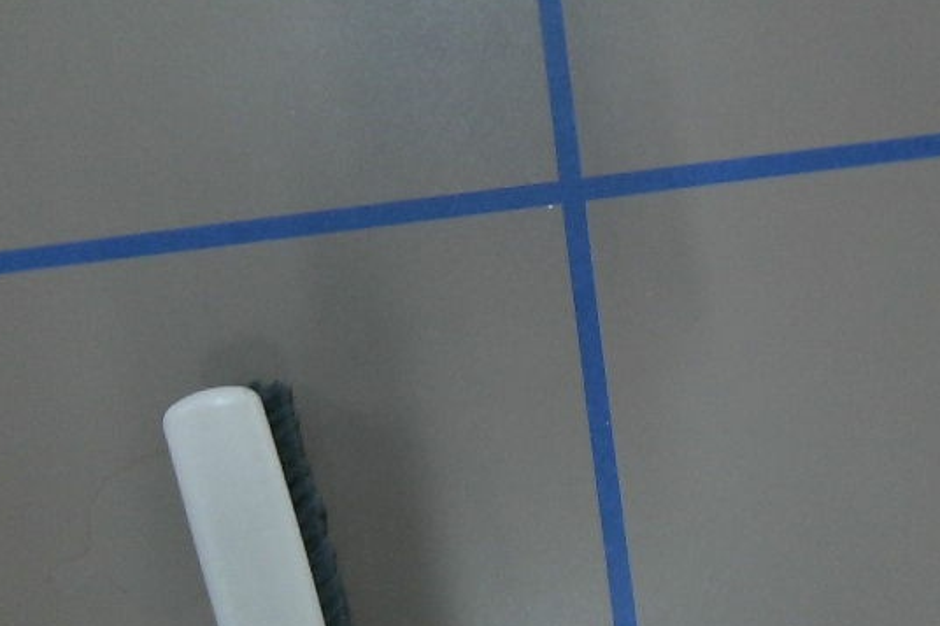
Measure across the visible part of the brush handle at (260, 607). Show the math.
Physical size ≈ 3.8 cm
Edges: (216, 620), (314, 592)
Size in pixels = sqrt((314 - 216)^2 + (620 - 592)^2) = 102 px
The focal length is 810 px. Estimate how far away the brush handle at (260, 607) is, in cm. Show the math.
Depth = focal length * physical size / size in pixels = 810 * 3.8 / 102 = 30.2 cm
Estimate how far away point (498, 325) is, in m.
0.351
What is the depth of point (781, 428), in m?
0.349
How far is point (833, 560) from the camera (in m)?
0.348
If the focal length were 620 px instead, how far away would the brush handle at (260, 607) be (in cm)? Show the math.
Depth = focal length * physical size / size in pixels = 620 * 3.8 / 102 = 23.1 cm
